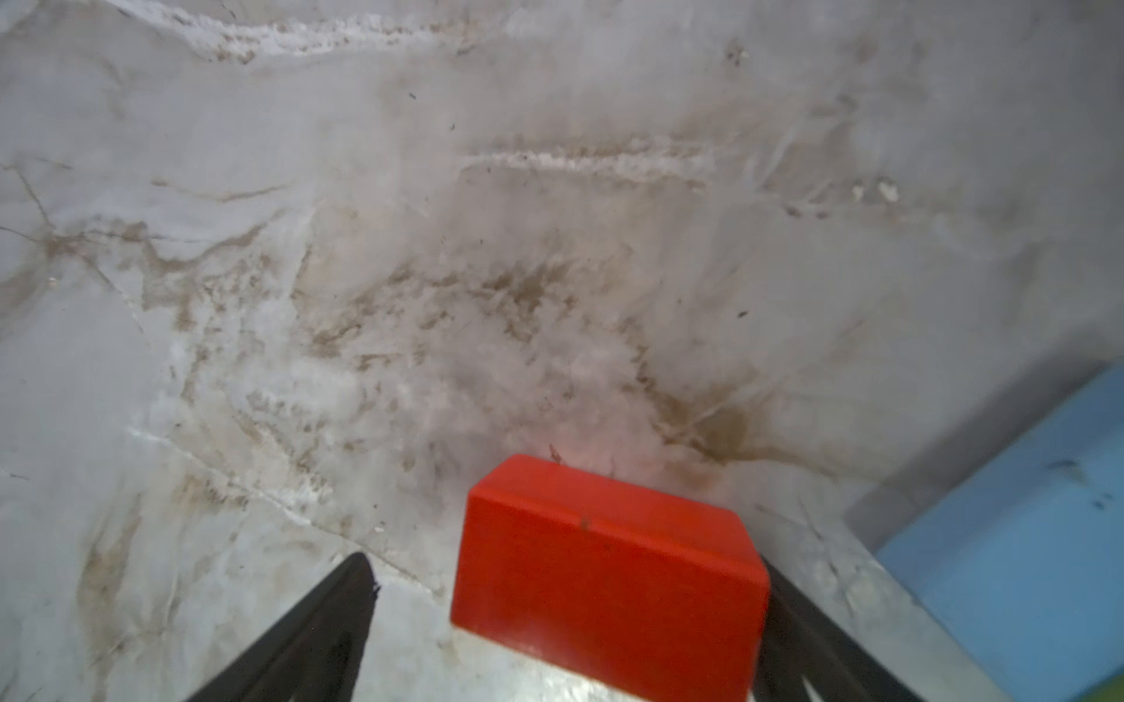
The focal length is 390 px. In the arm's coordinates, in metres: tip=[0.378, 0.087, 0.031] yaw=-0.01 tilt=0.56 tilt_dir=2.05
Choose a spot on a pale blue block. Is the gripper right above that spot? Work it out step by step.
Pale blue block: pixel (1021, 534)
Where the gripper would land: (550, 572)
Offset right in the picture ≈ 0.090 m
Offset up in the picture ≈ 0.018 m
Picture right, in the arm's axes = (cos(yaw), sin(yaw)) = (cos(-0.01), sin(-0.01)) = (1.000, -0.010)
Picture up, in the arm's axes = (-sin(yaw), cos(yaw)) = (0.010, 1.000)
Move = offset right × picture right + offset up × picture up = 0.090 × (1.000, -0.010) + 0.018 × (0.010, 1.000) = (0.090, 0.017) m
New position = tip + move = (0.378, 0.087) + (0.090, 0.017) = (0.468, 0.104) m
Length of the move = √(0.090² + 0.017²) = 0.092 m
Lined up (within 0.02 m)? 0.092 ≥ 0.02, so no
